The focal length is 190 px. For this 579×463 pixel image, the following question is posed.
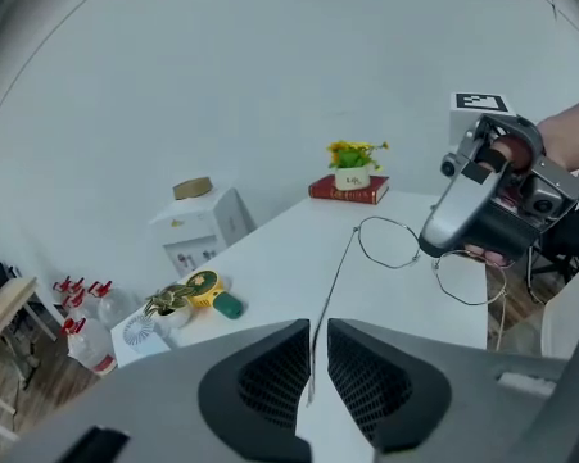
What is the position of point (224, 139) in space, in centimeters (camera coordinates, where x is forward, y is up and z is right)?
(81.9, 41.0, -30.4)

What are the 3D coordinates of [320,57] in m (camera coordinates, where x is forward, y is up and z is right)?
(0.633, 0.732, 0.102)

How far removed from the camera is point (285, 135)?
81.0cm

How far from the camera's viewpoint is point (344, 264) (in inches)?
16.04

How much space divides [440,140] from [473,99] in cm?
97.0

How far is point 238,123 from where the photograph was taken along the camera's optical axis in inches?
30.93

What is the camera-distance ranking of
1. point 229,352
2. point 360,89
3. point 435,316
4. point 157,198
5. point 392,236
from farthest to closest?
point 157,198
point 360,89
point 392,236
point 435,316
point 229,352

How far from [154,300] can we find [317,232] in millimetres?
410

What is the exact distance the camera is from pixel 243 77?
685 mm

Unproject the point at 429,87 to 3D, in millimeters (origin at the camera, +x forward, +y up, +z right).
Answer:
(652, 710, 658)

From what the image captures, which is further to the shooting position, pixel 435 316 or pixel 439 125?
pixel 439 125

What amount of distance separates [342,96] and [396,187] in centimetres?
54.6

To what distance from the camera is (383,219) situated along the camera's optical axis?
0.53m

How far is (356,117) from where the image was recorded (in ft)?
2.49

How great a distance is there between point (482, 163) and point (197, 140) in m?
0.99

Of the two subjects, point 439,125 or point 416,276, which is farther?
point 439,125

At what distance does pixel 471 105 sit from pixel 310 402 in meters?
0.38

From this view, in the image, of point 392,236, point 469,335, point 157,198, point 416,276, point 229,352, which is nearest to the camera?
point 229,352

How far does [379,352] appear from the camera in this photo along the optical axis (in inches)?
2.57

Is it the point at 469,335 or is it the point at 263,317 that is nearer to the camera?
the point at 469,335

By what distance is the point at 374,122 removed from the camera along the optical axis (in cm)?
76.4

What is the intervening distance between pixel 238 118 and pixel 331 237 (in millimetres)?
670

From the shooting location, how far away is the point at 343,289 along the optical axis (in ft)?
1.15
